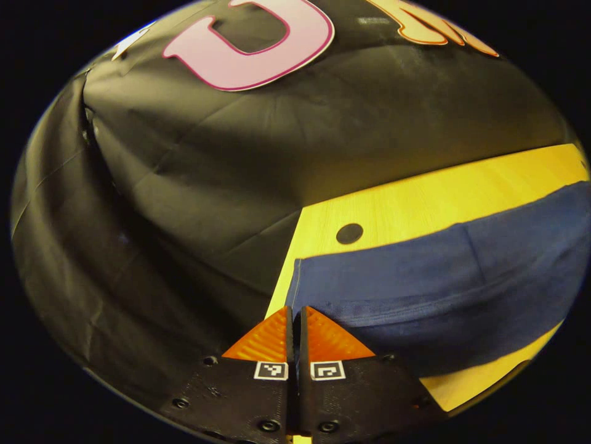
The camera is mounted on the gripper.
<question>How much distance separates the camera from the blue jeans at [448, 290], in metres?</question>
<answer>It's about 0.100 m away.</answer>
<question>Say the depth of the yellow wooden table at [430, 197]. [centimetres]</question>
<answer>Close to 17.1 cm.</answer>
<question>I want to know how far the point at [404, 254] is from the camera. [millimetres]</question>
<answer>144 mm or so.</answer>
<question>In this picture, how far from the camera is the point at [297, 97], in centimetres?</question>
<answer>Its depth is about 16.1 cm.</answer>
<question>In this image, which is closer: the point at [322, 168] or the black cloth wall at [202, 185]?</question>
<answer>The point at [322, 168] is nearer the lens.</answer>
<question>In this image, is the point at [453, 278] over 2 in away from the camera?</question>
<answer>Yes</answer>
